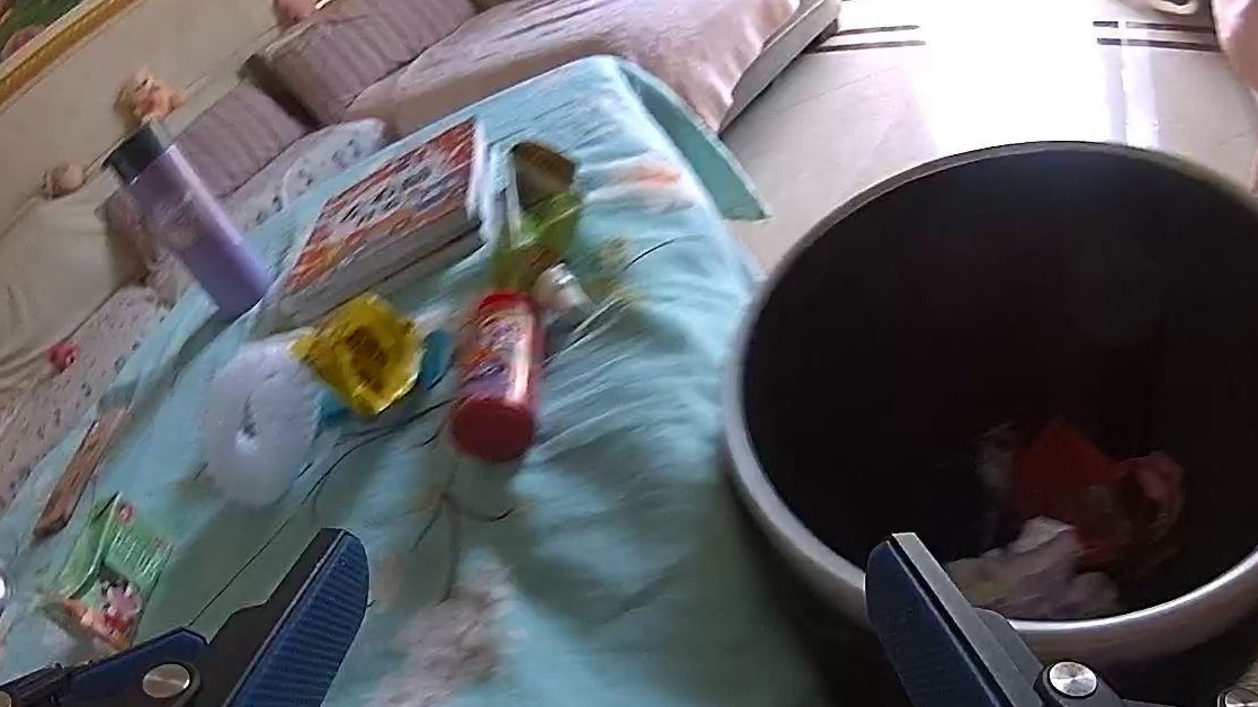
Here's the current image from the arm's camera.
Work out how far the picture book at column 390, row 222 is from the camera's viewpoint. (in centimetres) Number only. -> 43.4
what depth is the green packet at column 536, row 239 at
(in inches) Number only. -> 12.4
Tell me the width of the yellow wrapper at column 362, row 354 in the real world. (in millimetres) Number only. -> 48
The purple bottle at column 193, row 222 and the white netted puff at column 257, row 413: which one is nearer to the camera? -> white netted puff
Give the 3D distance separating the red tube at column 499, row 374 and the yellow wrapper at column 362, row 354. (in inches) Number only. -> 3.0
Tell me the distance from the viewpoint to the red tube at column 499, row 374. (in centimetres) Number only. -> 24.8
